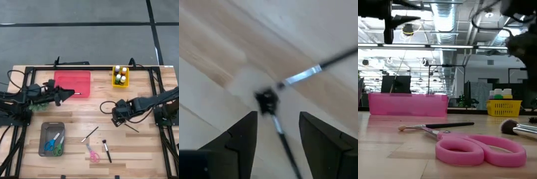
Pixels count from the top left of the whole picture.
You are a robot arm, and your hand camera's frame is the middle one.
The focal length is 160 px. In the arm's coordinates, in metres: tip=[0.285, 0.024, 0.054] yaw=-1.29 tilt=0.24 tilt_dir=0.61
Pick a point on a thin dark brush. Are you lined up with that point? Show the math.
Thin dark brush: pixel (282, 136)
Going straight down, the gripper lands at: (278, 99)
Error right in the picture: about 0.004 m
Error up in the picture: about -0.043 m
Picture right, in the arm's axes = (cos(yaw), sin(yaw)) = (cos(-1.29), sin(-1.29)) = (0.277, -0.961)
Picture up, in the arm's axes = (-sin(yaw), cos(yaw)) = (0.961, 0.277)
Move = error right * picture right + error up * picture up = 0.004 * (0.277, -0.961) + (-0.043) * (0.961, 0.277) = (-0.040, -0.016) m
Goal = tip + move = (0.285, 0.024) + (-0.040, -0.016) = (0.245, 0.008) m
Distance to move = sqrt((-0.040)^2 + (-0.016)^2) = 0.043 m
Lined up (within 0.02 m)? 0.043 >= 0.02, so no
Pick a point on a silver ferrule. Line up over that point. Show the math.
Silver ferrule: pixel (304, 75)
Going straight down, the gripper lands at: (278, 99)
Error right in the picture: about 0.026 m
Error up in the picture: about 0.027 m
Picture right, in the arm's axes = (cos(yaw), sin(yaw)) = (cos(-1.29), sin(-1.29)) = (0.277, -0.961)
Picture up, in the arm's axes = (-sin(yaw), cos(yaw)) = (0.961, 0.277)
Move = error right * picture right + error up * picture up = 0.026 * (0.277, -0.961) + 0.027 * (0.961, 0.277) = (0.033, -0.018) m
Goal = tip + move = (0.285, 0.024) + (0.033, -0.018) = (0.318, 0.006) m
Distance to move = sqrt(0.033^2 + (-0.018)^2) = 0.038 m
Lined up already (within 0.02 m)? 0.038 >= 0.02, so no
